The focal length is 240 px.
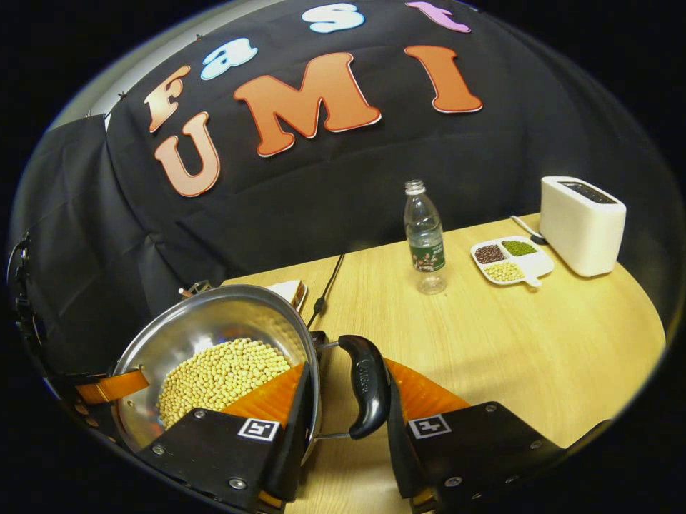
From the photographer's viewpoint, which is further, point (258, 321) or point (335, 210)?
point (335, 210)

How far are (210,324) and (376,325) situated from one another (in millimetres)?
282

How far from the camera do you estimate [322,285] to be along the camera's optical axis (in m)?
0.568

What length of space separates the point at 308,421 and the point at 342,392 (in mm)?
239

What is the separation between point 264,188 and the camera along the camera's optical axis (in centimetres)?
62.3

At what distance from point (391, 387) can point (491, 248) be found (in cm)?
49.0

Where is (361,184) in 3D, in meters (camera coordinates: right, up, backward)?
(0.055, 0.239, -0.634)

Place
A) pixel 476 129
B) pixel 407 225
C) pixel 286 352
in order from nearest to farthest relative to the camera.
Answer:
1. pixel 286 352
2. pixel 407 225
3. pixel 476 129

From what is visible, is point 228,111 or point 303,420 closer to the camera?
point 303,420

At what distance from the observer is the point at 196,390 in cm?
17.6

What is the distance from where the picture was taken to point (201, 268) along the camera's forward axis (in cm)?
76.4

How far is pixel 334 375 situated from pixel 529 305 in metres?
0.357

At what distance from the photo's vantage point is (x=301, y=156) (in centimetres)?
58.0

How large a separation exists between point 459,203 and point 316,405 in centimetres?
71.4

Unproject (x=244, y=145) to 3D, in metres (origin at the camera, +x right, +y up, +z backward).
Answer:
(-0.284, 0.365, -0.545)

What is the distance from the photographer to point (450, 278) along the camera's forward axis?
444 mm

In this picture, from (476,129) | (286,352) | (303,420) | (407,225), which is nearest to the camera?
(303,420)

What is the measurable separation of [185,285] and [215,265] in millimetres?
175

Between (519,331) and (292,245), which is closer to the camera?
(519,331)

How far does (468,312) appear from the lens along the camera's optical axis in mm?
347

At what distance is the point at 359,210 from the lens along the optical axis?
674 millimetres

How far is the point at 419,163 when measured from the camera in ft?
1.934

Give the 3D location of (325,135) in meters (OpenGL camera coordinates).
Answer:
(-0.048, 0.381, -0.553)
